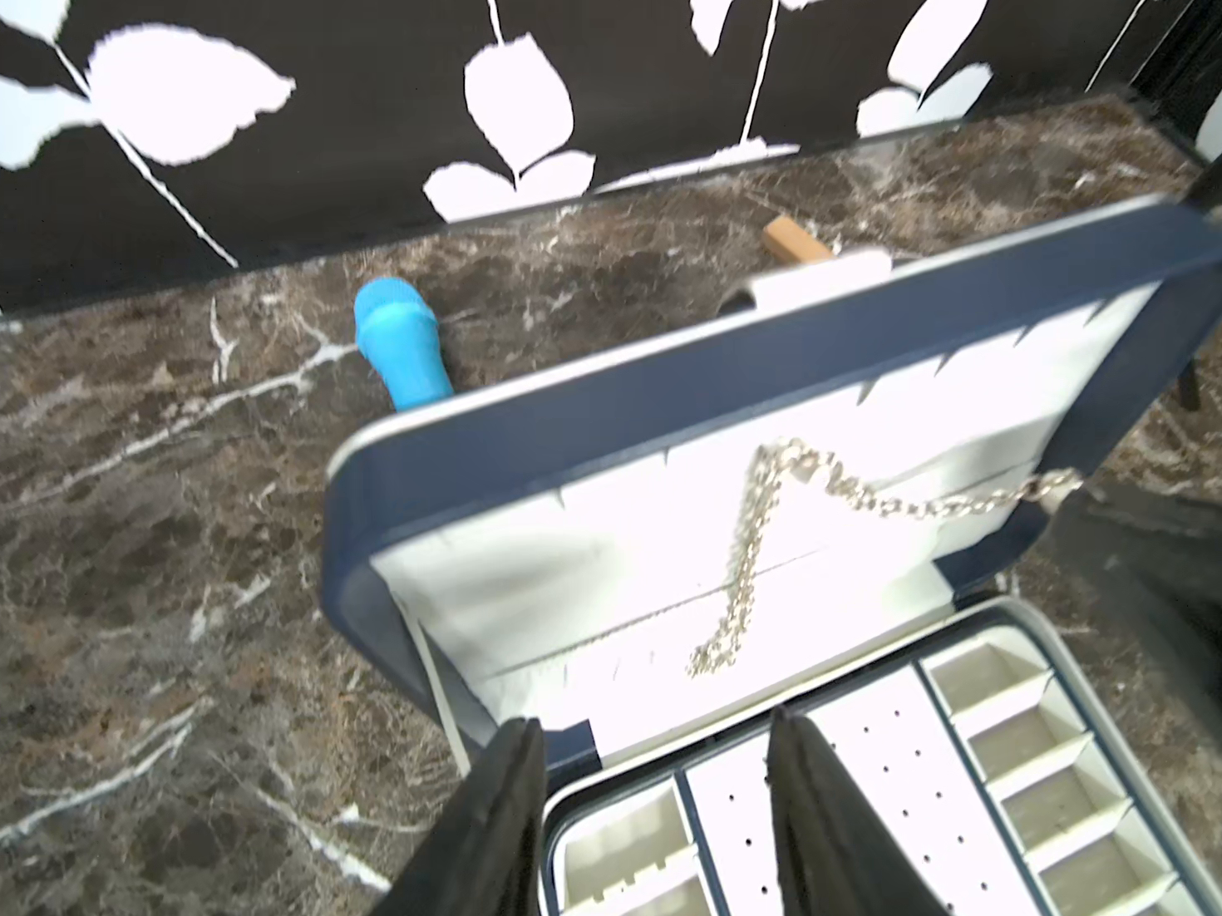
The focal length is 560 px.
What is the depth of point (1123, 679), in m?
0.302
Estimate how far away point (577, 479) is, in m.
0.108
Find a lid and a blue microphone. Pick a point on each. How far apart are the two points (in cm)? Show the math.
Lid: pixel (594, 564), depth ≈ 16.2 cm
Blue microphone: pixel (395, 322), depth ≈ 34.2 cm
Offset across the image ≈ 17.1 cm
Depth offset = 34.2 - 16.2 = 18.0 cm
Distance = √(offset across the image² + depth offset²) = √(17.1² + 18.0²) = 24.8 cm
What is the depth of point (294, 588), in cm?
31.1
